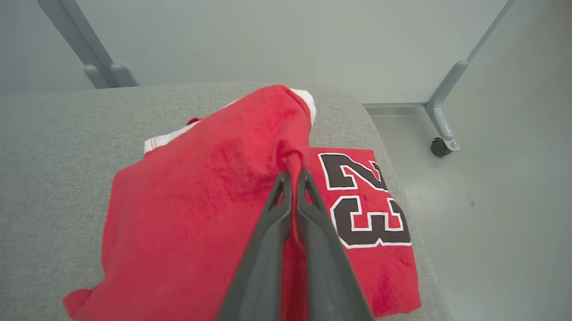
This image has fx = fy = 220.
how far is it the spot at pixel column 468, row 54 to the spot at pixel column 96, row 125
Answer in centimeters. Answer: 90.0cm
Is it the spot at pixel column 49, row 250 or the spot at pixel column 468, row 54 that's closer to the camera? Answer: the spot at pixel column 49, row 250
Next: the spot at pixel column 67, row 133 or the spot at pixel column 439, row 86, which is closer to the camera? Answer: the spot at pixel column 67, row 133
